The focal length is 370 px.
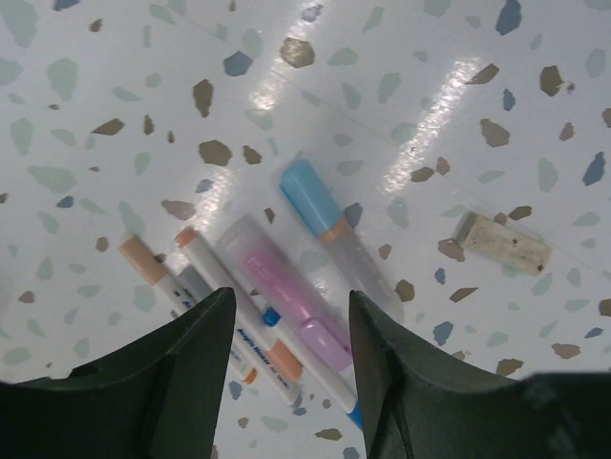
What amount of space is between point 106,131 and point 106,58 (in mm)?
38

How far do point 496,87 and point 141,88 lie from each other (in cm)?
19.6

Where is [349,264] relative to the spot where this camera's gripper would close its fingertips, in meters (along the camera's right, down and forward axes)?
(0.031, -0.005, 0.076)

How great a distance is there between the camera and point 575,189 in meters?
0.222

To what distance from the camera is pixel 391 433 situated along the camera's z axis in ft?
0.236

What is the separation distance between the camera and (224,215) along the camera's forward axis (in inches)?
8.87

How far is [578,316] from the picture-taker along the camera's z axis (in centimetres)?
24.8

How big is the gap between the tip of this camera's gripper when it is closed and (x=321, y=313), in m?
0.096

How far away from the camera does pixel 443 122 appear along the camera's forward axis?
21.0cm

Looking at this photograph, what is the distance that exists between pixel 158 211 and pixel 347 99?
12.9 cm

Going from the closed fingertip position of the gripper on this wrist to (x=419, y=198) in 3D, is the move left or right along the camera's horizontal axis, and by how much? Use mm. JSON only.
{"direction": "right", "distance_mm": 73}

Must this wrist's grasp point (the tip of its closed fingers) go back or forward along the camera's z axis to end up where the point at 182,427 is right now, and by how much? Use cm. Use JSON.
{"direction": "back", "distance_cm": 6.6}

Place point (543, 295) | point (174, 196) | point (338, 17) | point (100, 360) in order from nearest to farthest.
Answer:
point (100, 360), point (338, 17), point (174, 196), point (543, 295)

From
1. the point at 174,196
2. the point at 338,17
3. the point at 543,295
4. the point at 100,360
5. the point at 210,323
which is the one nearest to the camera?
the point at 100,360

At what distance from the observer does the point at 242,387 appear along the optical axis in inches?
10.39

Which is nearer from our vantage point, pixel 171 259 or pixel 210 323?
pixel 210 323

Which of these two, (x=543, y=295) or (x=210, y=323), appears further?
(x=543, y=295)

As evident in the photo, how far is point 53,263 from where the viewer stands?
9.20 inches

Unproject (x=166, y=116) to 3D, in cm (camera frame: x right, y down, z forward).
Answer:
(-8.1, -6.5, 20.8)

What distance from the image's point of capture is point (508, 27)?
196 millimetres

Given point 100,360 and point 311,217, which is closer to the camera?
point 100,360

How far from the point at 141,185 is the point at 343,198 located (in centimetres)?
12.0

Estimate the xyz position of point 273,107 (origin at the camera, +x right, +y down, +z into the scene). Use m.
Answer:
(-0.021, -0.069, 0.207)

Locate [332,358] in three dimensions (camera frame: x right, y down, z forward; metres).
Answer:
(0.014, 0.082, 0.243)

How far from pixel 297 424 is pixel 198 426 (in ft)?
0.666

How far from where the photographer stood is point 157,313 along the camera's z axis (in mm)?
245

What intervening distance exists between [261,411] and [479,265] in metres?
0.184
